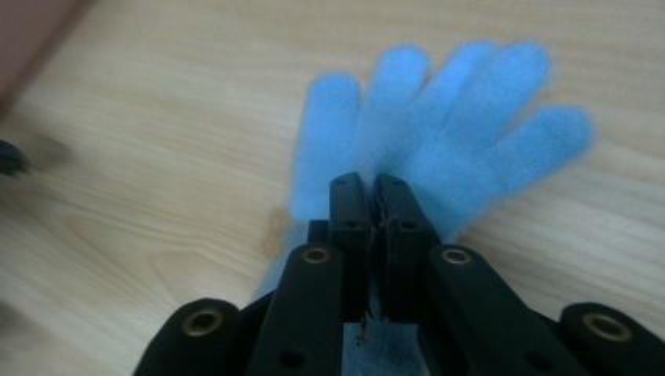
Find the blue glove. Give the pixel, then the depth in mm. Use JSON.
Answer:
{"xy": [438, 133], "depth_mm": 141}

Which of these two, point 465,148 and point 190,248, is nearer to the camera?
point 465,148

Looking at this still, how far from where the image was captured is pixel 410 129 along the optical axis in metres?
0.145

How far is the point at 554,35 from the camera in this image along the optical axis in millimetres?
156

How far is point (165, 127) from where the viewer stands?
0.184 m

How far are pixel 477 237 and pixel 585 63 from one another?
0.307 ft

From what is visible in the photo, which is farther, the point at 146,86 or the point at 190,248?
the point at 146,86

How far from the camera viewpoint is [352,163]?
0.148 meters

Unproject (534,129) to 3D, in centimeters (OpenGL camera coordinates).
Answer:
(7.7, 2.2, -12.9)

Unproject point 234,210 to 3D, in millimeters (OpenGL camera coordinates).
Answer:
(-45, -11, -158)

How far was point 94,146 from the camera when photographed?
18.9cm

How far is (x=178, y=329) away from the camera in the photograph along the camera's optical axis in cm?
5.6

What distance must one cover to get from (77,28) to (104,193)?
133 mm

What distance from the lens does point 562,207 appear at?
130 mm

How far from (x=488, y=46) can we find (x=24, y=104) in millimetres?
273

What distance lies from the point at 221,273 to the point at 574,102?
0.168m

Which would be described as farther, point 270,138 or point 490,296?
point 270,138

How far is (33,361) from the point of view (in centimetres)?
15.2
